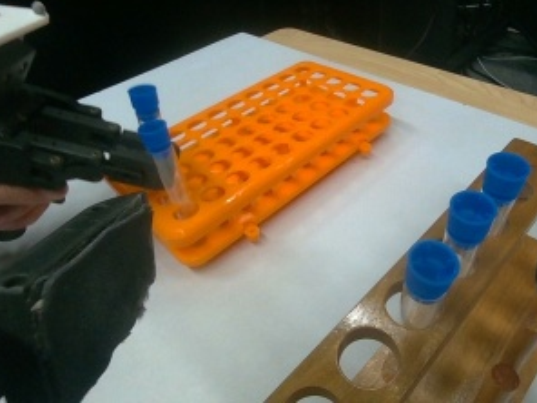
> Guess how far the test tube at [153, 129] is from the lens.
Roughly 223 mm.
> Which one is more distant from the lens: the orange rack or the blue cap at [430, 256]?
The orange rack.
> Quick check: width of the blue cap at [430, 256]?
Roughly 15 mm.
